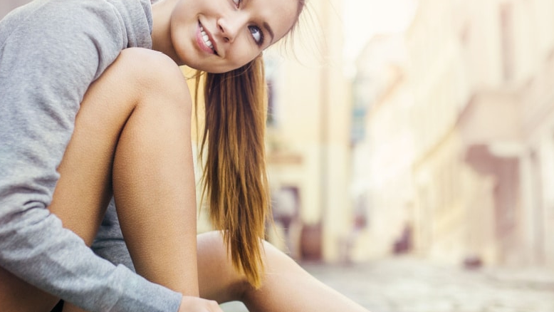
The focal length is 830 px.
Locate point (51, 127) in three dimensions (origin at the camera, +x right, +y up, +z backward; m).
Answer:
(-0.38, 0.05, -1.39)

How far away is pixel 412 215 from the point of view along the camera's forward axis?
3313cm

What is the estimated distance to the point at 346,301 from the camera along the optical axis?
1954 mm

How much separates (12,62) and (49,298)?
1.48 feet

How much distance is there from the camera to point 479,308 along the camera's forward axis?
17.8 feet

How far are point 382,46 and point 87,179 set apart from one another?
4653 cm

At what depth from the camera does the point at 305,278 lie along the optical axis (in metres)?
1.96

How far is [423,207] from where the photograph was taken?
30001 mm

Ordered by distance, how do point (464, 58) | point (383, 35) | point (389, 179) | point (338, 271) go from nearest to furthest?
point (338, 271), point (464, 58), point (389, 179), point (383, 35)

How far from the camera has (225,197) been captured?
6.48ft

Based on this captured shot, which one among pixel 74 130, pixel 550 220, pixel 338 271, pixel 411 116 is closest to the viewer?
pixel 74 130

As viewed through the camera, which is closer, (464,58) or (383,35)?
(464,58)

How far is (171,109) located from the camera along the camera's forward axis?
156 cm

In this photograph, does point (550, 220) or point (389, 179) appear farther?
point (389, 179)

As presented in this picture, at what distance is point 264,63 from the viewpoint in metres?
2.10

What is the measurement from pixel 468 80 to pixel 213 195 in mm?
18658

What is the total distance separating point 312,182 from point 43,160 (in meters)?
18.1

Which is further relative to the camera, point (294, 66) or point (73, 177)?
point (294, 66)

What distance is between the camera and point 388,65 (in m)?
41.3

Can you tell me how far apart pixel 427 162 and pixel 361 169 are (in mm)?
18713

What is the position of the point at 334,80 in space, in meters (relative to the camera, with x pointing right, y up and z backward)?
(1.36, 1.81, -19.90)

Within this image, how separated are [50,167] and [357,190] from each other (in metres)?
45.5

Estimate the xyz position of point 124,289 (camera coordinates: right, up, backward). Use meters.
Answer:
(-0.26, -0.23, -1.41)
